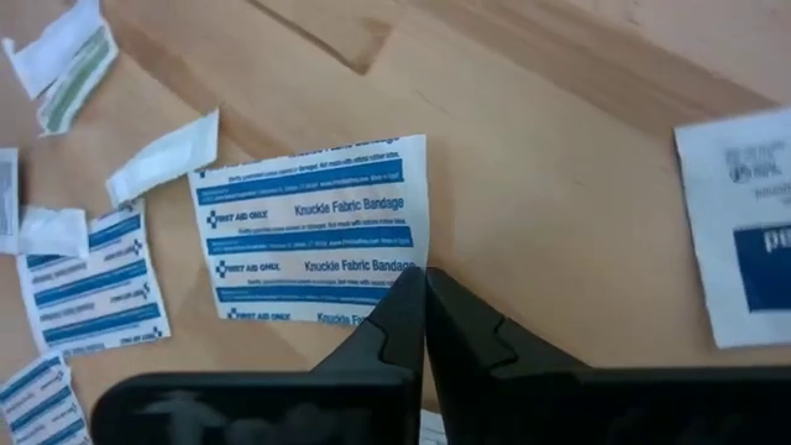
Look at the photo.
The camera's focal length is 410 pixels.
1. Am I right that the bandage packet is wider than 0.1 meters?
No
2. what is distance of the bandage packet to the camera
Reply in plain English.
In camera coordinates, the bandage packet has a depth of 0.131 meters.
